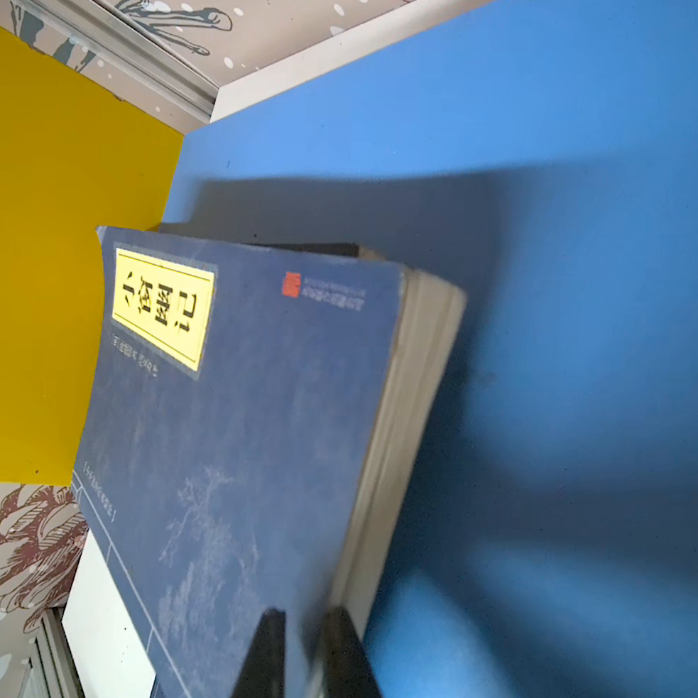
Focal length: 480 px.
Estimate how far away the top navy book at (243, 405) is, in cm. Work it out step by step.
True span ~ 12.8 cm
Opposite edges: (162, 690), (287, 251)
Span in pixels = sqrt((287 - 162)**2 + (690 - 251)**2) = 456 px
Distance from the camera = focal length * true span / span in pixels = 480 * 12.8 / 456 = 13.5 cm
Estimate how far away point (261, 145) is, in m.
0.207
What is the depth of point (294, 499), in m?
0.108
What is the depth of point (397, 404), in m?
0.094
